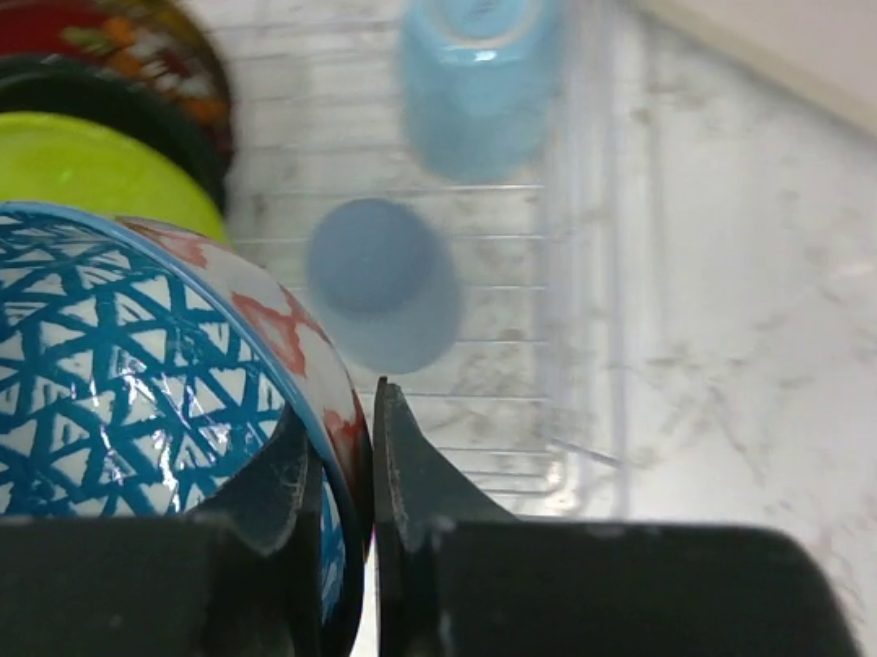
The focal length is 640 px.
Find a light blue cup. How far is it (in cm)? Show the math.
Location: (480, 47)
Opposite edges: (401, 62), (562, 62)
Span in pixels = 562 - 401 = 161 px
Physical span: about 7.1 cm
Distance = focal length * physical span / span in pixels = 640 * 7.1 / 161 = 28.2 cm
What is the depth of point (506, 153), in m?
0.33
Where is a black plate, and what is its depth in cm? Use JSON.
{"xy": [13, 83], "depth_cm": 30.1}
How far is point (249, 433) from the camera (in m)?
0.17
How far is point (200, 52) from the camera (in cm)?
31.8
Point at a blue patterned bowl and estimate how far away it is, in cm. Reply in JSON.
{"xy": [67, 379], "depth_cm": 16.3}
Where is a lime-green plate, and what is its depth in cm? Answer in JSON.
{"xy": [13, 156], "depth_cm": 30.8}
